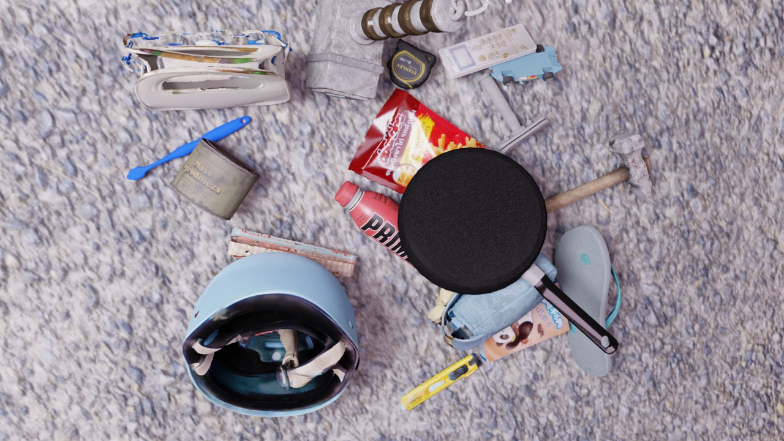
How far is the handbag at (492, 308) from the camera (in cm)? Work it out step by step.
Edge pixels: (443, 329), (556, 274)
Physical size parallel to the image plane ≈ 18.4 cm
Size in pixels = √((556 − 443)² + (329 − 274)²) = 126 px
Focal length ≈ 560 px
Depth = focal length × physical size / size in pixels = 560 × 18.4 / 126 = 81.8 cm
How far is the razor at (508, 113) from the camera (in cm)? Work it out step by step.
Edge pixels: (479, 76), (544, 127)
Physical size parallel to the image plane ≈ 12.3 cm
Size in pixels = √((544 − 479)² + (127 − 76)²) = 83 px
Depth = focal length × physical size / size in pixels = 560 × 12.3 / 83 = 83.0 cm
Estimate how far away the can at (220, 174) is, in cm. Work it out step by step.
Edge pixels: (185, 160), (243, 199)
Physical size parallel to the image plane ≈ 9.3 cm
Size in pixels = √((243 − 185)² + (199 − 160)²) = 70 px
Depth = focal length × physical size / size in pixels = 560 × 9.3 / 70 = 74.4 cm
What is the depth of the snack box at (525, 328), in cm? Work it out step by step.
Edge pixels: (479, 352), (566, 318)
Physical size parallel to the image plane ≈ 15.1 cm
Size in pixels = √((566 − 479)² + (352 − 318)²) = 93 px
Depth = focal length × physical size / size in pixels = 560 × 15.1 / 93 = 90.9 cm
